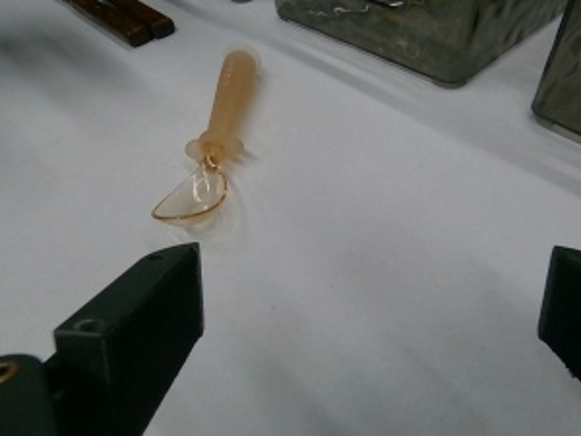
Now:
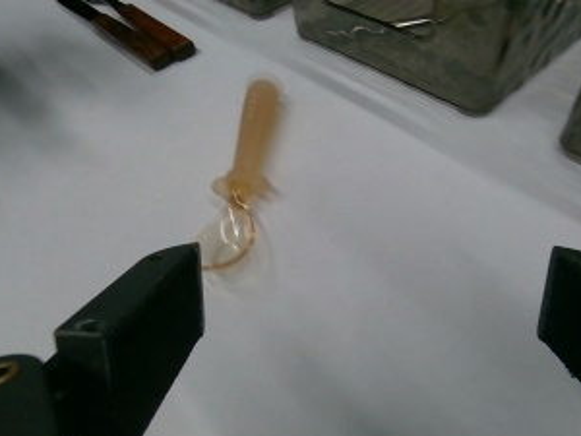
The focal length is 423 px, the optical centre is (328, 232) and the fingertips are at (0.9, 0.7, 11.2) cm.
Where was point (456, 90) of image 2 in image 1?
[431, 63]
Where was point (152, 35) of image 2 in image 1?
[130, 13]
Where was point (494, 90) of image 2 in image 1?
[469, 61]
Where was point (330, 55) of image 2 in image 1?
[308, 33]
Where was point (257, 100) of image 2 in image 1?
[233, 68]
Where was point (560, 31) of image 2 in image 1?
[532, 10]
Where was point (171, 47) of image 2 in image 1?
[150, 24]
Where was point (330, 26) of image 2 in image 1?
[310, 6]
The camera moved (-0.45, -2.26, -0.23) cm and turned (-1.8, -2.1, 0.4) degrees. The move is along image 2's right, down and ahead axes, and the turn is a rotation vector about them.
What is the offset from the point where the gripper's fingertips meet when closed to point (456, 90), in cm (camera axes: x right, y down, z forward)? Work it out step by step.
Match in image 1: (431, 63)
Lens distortion: small
With the camera's turn undone = (431, 63) rotated by (1.8, 2.1, -0.4) degrees = (448, 45)
Shift in y = 45 - 90 = -45 px
Pixels from centre = 45 - 232 = -187 px
Depth = (focal length · move down - pixels from centre · move ahead) / shift = (423 · (-2.26) - (-187) · (-0.23)) / (-45) = (-955.98 - 43.01) / (-45) = -998.99 / (-45) = 22.2 cm
Right of the camera = (x - centre x) · depth / focal length = (456 - 328) · 22.2 / 423 = 6.7 cm
Down from the camera = (y - centre y) · depth / focal length = (90 - 232) · 22.2 / 423 = -7.5 cm
From the fingertips = (right, down, depth) - fingertips = (6.7, -7.5, 22.2) - (0.9, 0.7, 11.2) = (5.8, -8.2, 11.0) cm
Between the fingers? no
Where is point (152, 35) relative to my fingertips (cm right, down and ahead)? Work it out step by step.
Match in image 1: (130, 13)
Lens distortion: small
With the camera's turn undone = (130, 13) rotated by (1.8, 2.1, -0.4) degrees = (144, 1)
Shift in y = 1 - 35 = -34 px
Pixels from centre = 1 - 232 = -231 px
Depth = (focal length · move down - pixels from centre · move ahead) / shift = (423 · (-2.26) - (-231) · (-0.23)) / (-34) = (-955.98 - 53.13) / (-34) = -1009.11 / (-34) = 29.7 cm
Right of the camera ≈ -12.5 cm
Down from the camera ≈ -14.0 cm
From the fingertips = (right, down, depth) - fingertips = (-12.5, -14.0, 29.7) - (0.9, 0.7, 11.2) = (-13.4, -14.7, 18.5) cm
Between the fingers? no
